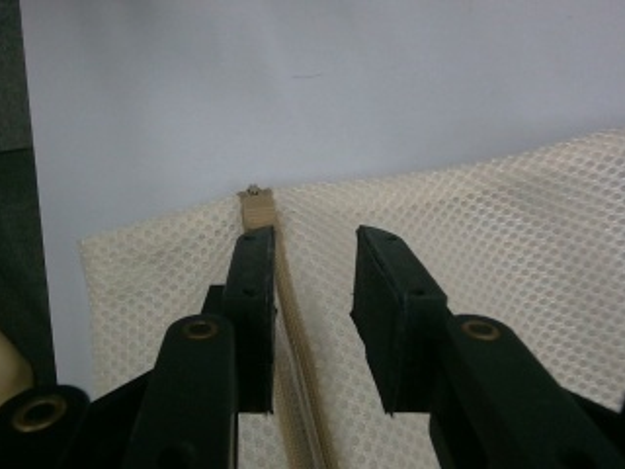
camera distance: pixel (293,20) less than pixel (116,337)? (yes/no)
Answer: no
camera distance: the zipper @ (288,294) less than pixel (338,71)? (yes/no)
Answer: yes
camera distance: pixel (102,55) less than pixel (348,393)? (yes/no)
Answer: no
